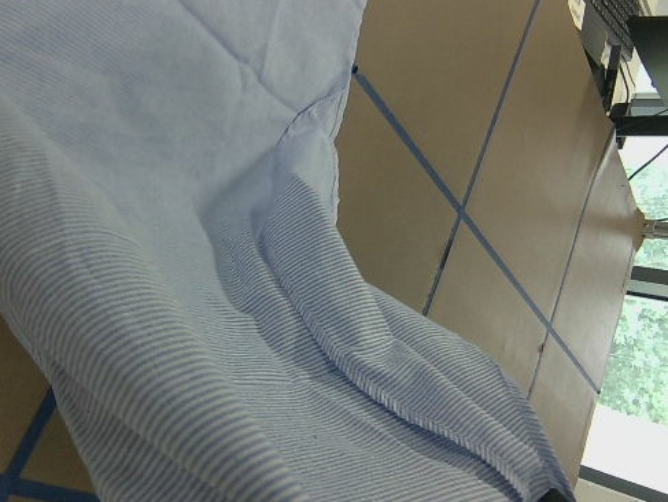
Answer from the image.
Compared with the spot at pixel (168, 493), the spot at pixel (143, 120) is farther from the lens by 17.7cm.
Of the spot at pixel (103, 327) and the spot at pixel (567, 421), the one sitting further away is the spot at pixel (567, 421).
Between the spot at pixel (103, 327) and the spot at pixel (40, 324), the distance is 2.5cm.
The spot at pixel (604, 180) is more remote from the camera than the spot at pixel (40, 324) by 98.3cm.
In camera coordinates, the spot at pixel (73, 15) has a depth of 33.4cm.
